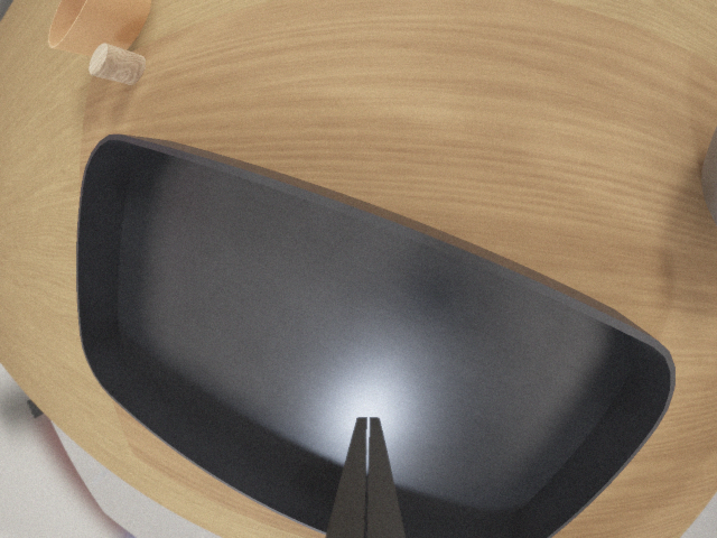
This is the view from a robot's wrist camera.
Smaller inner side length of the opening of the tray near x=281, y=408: 18.2 cm
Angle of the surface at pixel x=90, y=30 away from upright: 1 deg
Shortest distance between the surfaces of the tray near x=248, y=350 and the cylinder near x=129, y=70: 5.8 cm
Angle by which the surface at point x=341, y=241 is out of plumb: 90 deg
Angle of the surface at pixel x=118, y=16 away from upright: 3 deg
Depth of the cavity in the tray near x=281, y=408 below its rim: 3.9 cm
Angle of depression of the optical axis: 72 deg
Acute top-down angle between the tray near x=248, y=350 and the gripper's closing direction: 20 deg
